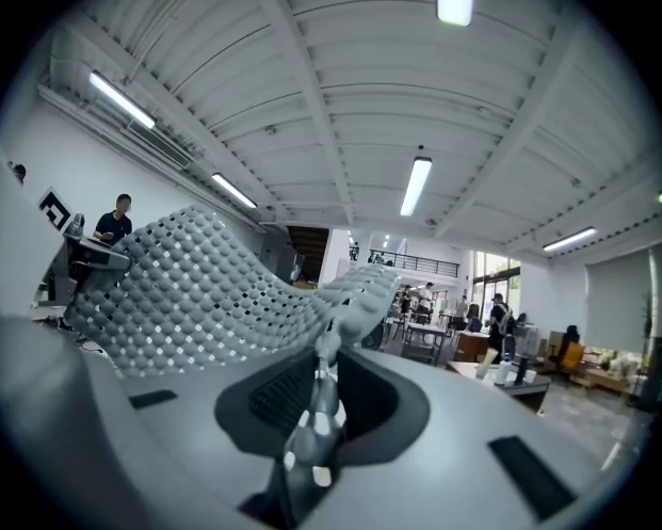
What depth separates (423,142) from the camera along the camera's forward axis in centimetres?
137.9

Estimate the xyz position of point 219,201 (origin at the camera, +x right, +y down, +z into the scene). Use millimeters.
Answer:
(-2499, -1440, 3074)

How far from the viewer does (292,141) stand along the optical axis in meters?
1.768

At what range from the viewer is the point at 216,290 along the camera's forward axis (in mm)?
278

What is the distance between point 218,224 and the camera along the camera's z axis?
32.6 cm

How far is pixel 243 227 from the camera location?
4.410m

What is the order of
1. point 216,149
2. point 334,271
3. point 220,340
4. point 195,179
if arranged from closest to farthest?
point 220,340
point 216,149
point 195,179
point 334,271

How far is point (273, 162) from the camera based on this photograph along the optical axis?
2244 mm

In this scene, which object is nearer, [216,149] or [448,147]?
[448,147]

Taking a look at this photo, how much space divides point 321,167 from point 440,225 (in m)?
2.434

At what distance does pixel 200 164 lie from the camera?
2159 mm

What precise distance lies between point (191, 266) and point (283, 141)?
2.250m

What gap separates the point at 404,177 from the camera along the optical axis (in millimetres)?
2029

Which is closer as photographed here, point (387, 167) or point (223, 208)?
point (387, 167)

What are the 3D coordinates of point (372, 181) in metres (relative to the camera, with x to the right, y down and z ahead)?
(0.641, -1.282, 2.308)

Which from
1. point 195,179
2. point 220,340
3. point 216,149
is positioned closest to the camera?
point 220,340

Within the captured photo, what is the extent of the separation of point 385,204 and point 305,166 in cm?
155.5

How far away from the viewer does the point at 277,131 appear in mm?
1625

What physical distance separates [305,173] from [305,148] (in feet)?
1.791

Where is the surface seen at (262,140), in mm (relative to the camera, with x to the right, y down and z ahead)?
(-915, -1688, 1782)

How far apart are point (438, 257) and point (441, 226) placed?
2898 mm

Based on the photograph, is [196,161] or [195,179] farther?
[195,179]

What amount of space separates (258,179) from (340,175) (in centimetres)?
166.4
